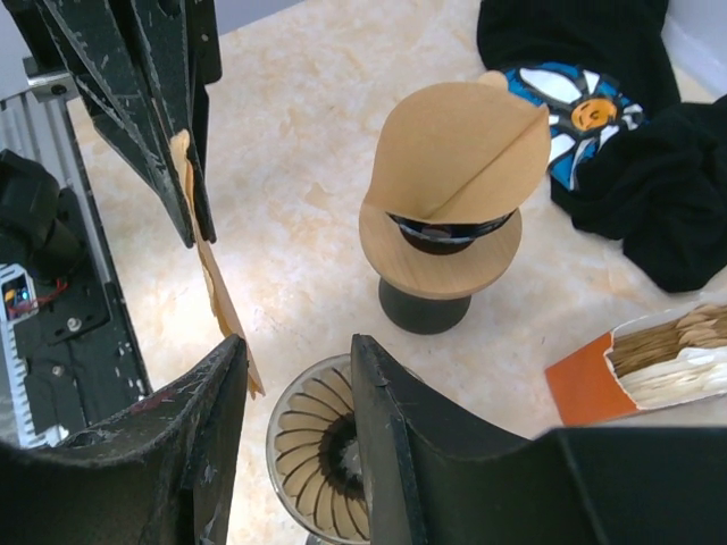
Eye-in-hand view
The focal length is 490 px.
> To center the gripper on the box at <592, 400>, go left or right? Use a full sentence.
Aligning the TCP with the box requires a shift to the right.
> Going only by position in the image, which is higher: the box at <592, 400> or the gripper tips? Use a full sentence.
The gripper tips are higher in the image.
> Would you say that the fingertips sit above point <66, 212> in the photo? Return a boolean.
False.
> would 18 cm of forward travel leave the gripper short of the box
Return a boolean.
false
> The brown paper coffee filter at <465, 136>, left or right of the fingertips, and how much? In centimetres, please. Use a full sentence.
Lining my fingers up with the brown paper coffee filter at <465, 136> takes a sideways move of 10.4 cm to the right.
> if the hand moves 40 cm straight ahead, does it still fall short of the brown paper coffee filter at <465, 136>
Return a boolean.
false
